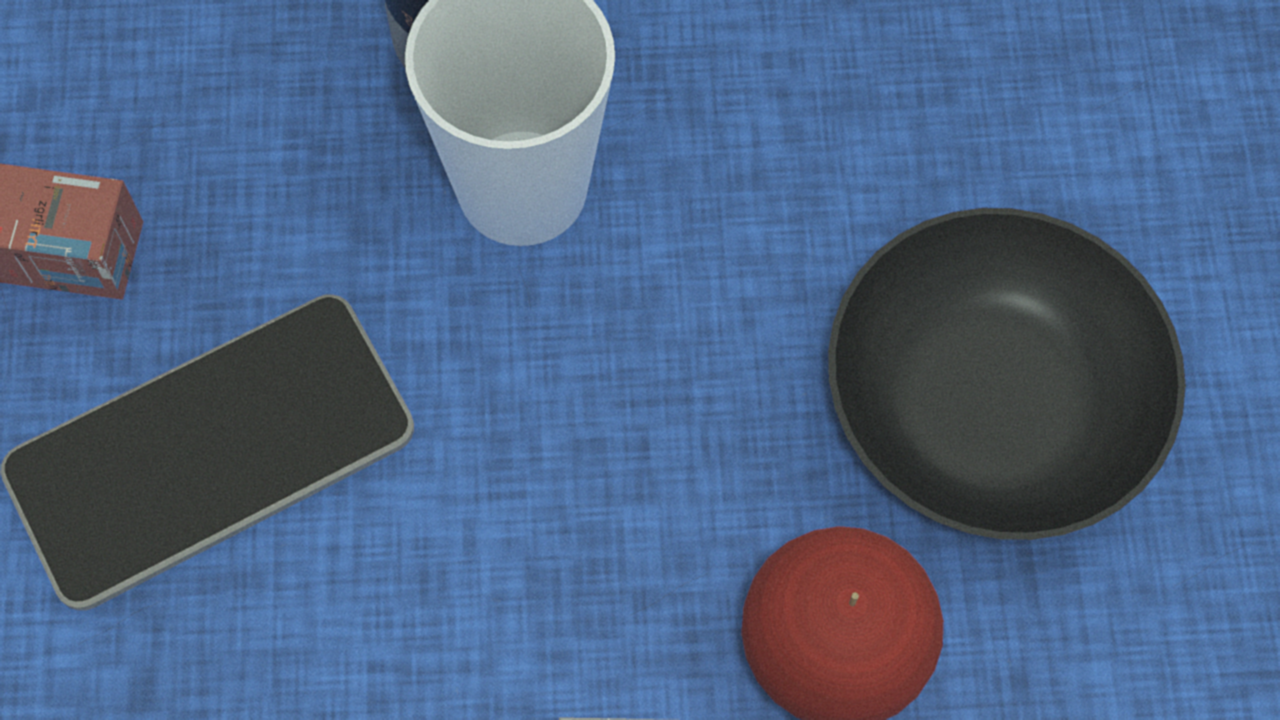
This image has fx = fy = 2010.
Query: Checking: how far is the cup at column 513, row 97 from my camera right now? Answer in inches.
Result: It's about 34.6 inches away.
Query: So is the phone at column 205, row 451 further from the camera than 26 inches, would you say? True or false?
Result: true
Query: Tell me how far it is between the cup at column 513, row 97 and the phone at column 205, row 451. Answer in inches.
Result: Just about 8.0 inches.
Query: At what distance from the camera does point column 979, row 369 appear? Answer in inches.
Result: Roughly 34.0 inches from the viewpoint.
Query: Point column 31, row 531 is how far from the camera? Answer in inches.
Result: 32.6 inches, roughly.
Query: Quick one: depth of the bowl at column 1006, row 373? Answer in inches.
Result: It's about 33.9 inches away.
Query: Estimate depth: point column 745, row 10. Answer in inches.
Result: Point column 745, row 10 sits about 36.7 inches away.
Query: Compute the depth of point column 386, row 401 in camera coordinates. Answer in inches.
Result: About 33.5 inches from the camera.
